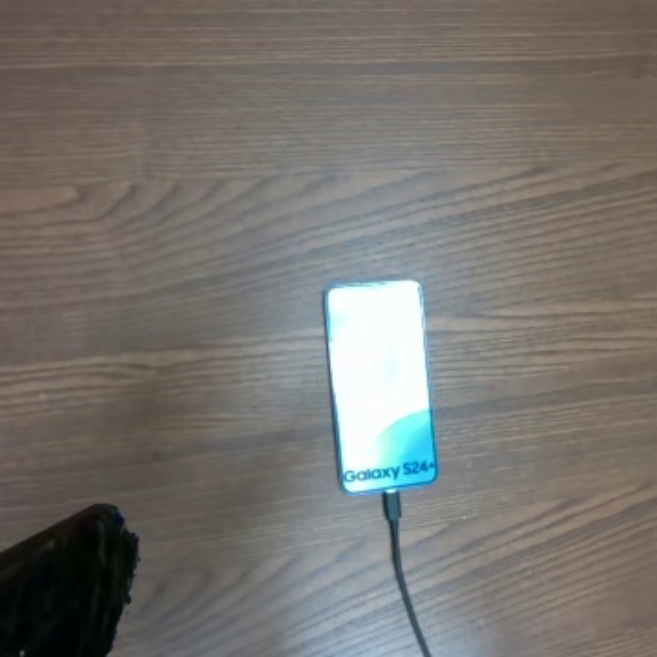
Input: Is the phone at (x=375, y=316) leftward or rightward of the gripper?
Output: left
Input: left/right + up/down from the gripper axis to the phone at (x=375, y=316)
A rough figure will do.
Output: 0.03 metres left, then 0.12 metres down
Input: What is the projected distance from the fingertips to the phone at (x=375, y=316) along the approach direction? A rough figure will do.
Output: around 0.34 metres
